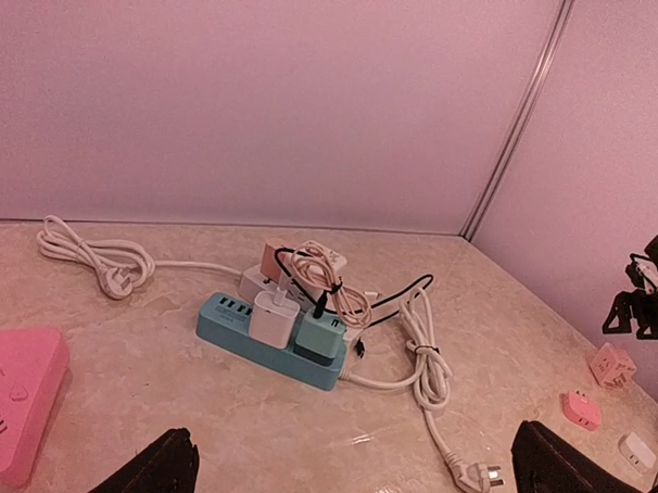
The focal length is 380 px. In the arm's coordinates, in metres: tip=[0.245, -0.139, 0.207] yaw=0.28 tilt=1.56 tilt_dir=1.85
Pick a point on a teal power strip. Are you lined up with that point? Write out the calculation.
Teal power strip: pixel (225, 315)
Spot straight below the gripper: below the image
Error right in the image ≈ -0.075 m
Error up in the image ≈ 0.254 m
Image right, in the arm's axes = (cos(yaw), sin(yaw)) = (cos(0.28), sin(0.28)) = (0.961, 0.276)
Image up, in the arm's axes = (-sin(yaw), cos(yaw)) = (-0.276, 0.961)
Move = error right × image right + error up × image up = -0.075 × (0.961, 0.276) + 0.254 × (-0.276, 0.961) = (-0.142, 0.223) m
Target = tip + move = (0.245, -0.139) + (-0.142, 0.223) = (0.103, 0.084) m
Length of the move = √((-0.142)² + 0.223²) = 0.264 m
Lined up (within 0.02 m)? 0.264 ≥ 0.02, so no
